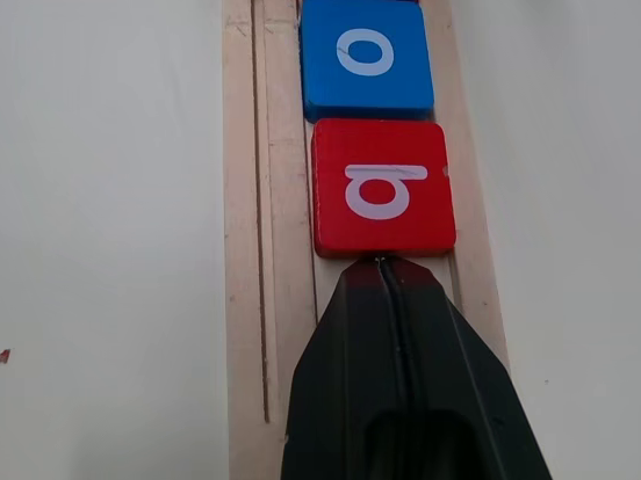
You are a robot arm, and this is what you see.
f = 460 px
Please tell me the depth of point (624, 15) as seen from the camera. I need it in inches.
approximately 5.5 inches
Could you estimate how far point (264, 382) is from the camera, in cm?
approximately 8.9 centimetres
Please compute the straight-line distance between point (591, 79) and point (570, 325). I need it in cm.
approximately 7.4 centimetres
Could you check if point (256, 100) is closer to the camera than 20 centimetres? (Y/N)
Y
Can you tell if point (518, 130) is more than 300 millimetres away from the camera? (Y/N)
N
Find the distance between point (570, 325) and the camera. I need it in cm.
approximately 11.2 centimetres
